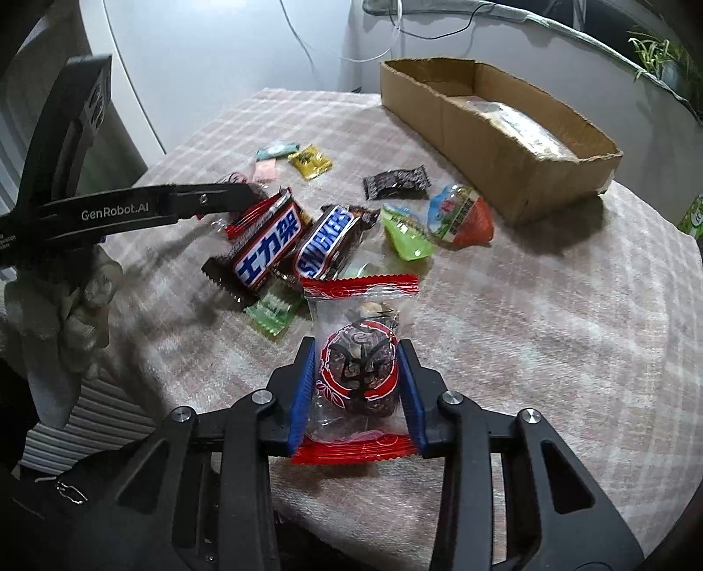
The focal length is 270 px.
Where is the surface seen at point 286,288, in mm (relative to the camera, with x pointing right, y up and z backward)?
(-39, -6, -157)

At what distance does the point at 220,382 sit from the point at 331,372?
0.264 ft

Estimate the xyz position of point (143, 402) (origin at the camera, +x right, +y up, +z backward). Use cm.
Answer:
(-13.9, -8.3, -12.5)

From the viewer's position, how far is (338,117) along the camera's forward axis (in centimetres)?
29.4

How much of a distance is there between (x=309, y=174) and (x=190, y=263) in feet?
0.416

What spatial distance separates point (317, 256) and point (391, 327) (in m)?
0.065

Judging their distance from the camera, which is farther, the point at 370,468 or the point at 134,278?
the point at 134,278

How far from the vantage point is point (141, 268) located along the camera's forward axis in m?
0.190

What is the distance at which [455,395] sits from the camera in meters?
0.076

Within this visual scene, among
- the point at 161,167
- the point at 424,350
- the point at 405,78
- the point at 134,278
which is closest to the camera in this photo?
the point at 424,350

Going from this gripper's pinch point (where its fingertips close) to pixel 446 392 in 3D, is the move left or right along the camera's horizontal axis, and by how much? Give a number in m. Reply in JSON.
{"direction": "right", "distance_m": 0.029}

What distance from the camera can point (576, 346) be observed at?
120mm

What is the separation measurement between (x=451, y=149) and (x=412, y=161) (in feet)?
0.125

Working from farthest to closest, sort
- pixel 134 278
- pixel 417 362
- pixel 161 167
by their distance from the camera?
pixel 161 167, pixel 134 278, pixel 417 362

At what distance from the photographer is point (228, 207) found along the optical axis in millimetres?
146

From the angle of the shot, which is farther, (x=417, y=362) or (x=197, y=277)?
(x=197, y=277)

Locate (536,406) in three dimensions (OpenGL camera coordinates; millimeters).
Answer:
(98, -69, -107)

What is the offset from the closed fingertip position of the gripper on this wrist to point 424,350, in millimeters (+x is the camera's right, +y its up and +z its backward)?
(36, -2, -6)

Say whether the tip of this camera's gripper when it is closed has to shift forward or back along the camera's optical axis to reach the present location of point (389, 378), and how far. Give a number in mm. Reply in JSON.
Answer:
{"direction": "back", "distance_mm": 35}

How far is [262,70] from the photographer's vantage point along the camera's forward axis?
40.6 centimetres

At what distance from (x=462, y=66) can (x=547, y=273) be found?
0.328 meters

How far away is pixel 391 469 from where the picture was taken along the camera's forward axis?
103mm

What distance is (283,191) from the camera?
0.519 feet

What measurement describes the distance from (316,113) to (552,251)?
1.032ft

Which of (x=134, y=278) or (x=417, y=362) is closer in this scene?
(x=417, y=362)

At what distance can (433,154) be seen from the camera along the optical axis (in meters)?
0.232

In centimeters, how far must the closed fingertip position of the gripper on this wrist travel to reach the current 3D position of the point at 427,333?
4.1
